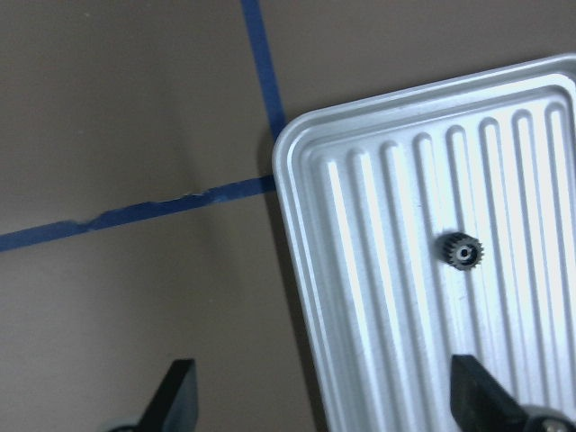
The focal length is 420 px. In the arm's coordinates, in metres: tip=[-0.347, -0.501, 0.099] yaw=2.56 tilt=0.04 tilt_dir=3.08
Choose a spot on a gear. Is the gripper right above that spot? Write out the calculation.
Gear: at (463, 251)
Where the gripper would land: (305, 296)
Offset right in the picture ≈ 0.098 m
Offset up in the picture ≈ 0.025 m
Picture right, in the arm's axes = (cos(yaw), sin(yaw)) = (cos(2.56), sin(2.56)) = (-0.836, 0.549)
Picture up, in the arm's axes = (-sin(yaw), cos(yaw)) = (-0.549, -0.836)
Move = offset right × picture right + offset up × picture up = 0.098 × (-0.836, 0.549) + 0.025 × (-0.549, -0.836) = (-0.096, 0.033) m
New position = tip + move = (-0.347, -0.501) + (-0.096, 0.033) = (-0.443, -0.468) m
Distance to move = √((-0.096)² + 0.033²) = 0.102 m
Lined up (within 0.02 m)? 0.102 ≥ 0.02, so no
